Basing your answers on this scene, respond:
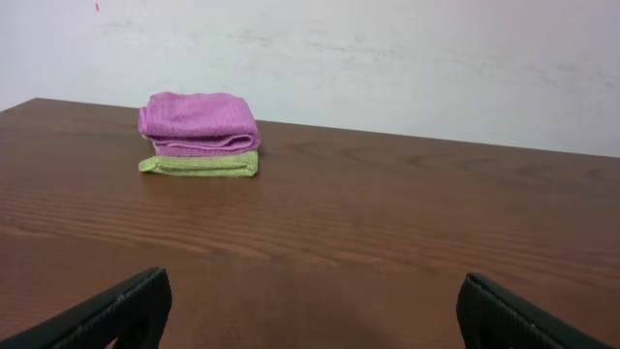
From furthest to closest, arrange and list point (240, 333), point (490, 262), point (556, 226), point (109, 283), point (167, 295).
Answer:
point (556, 226), point (490, 262), point (109, 283), point (240, 333), point (167, 295)

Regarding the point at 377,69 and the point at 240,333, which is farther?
the point at 377,69

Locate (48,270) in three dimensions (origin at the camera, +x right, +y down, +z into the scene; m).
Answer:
(-0.242, 0.088, 0.285)

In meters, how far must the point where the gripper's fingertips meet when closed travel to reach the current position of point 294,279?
0.220

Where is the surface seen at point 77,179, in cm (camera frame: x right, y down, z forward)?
(-30.5, 0.6, 40.3)

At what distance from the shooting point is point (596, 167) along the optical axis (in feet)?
1.944

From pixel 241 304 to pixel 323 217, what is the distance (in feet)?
0.487

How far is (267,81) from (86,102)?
1.198 ft

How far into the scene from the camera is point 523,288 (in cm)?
32.2

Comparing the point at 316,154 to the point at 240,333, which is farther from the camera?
the point at 316,154

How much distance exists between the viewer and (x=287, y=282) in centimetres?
30.2

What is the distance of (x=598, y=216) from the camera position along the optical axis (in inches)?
17.65

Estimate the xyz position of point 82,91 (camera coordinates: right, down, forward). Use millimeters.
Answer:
(-447, -163, 607)

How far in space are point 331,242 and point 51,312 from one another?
10.09 inches

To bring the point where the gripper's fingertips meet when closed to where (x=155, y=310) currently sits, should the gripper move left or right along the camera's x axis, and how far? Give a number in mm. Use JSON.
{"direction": "left", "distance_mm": 43}

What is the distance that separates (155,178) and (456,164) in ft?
1.568

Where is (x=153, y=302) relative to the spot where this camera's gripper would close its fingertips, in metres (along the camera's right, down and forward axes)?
(-0.043, 0.002, -0.009)

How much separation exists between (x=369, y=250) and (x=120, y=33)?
568 mm

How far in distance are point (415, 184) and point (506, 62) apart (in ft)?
1.046

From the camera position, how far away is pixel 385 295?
299 millimetres

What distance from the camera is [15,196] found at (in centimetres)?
36.7

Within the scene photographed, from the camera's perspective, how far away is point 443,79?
592 millimetres

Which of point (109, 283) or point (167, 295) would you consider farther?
point (109, 283)

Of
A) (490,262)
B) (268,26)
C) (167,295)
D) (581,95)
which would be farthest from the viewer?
(581,95)

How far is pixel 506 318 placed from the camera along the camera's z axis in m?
0.072

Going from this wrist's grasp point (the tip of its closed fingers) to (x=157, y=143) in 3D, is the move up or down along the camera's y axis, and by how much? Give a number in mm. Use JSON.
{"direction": "up", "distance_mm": 76}

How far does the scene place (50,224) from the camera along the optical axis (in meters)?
0.334
